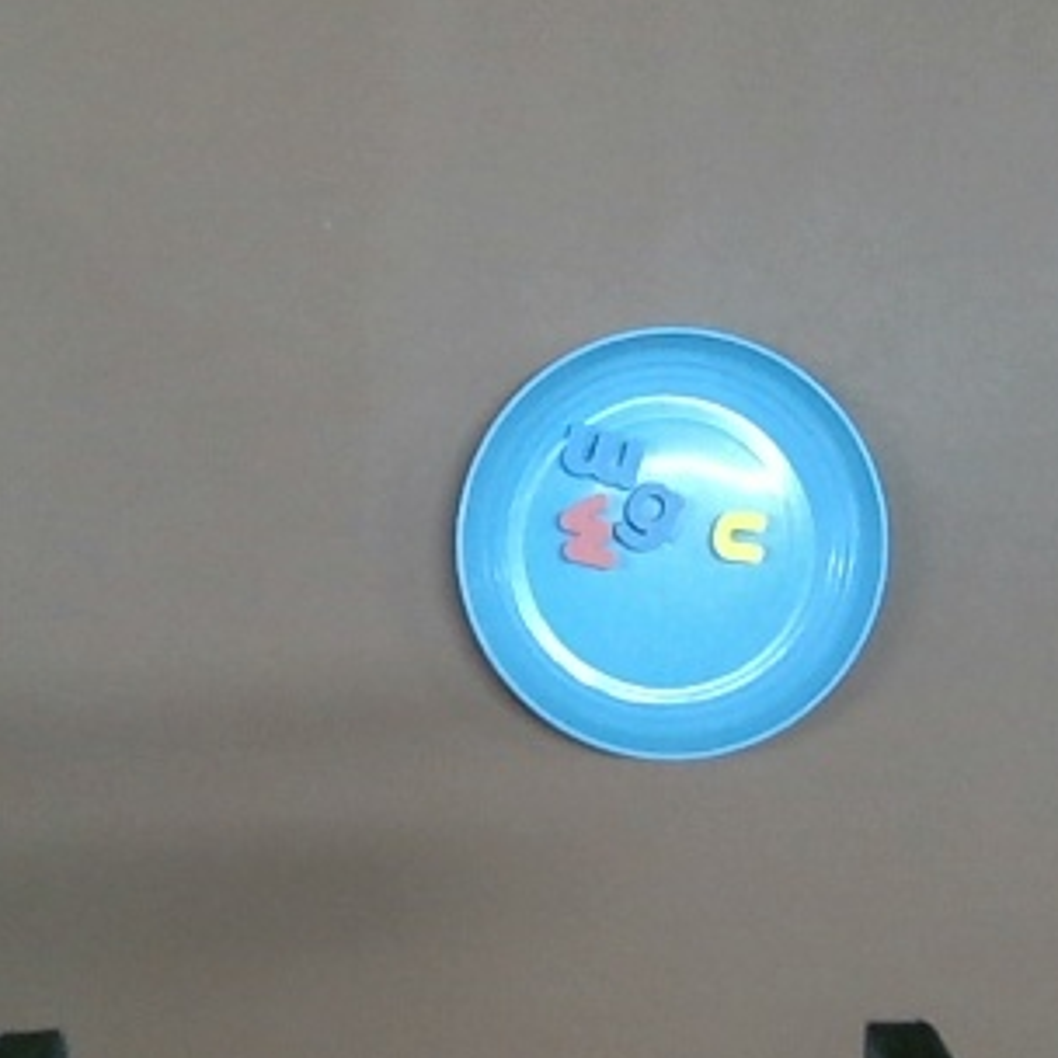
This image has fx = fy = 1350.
### For a two-finger grasp, how wide is the blue plate at pixel (694,683)? Roughly is fine.
about 20 centimetres

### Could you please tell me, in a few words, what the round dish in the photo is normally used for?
Serving or holding food

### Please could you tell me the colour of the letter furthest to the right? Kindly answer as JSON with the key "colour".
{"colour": "yellow"}

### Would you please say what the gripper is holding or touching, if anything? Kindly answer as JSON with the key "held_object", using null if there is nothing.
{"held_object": null}

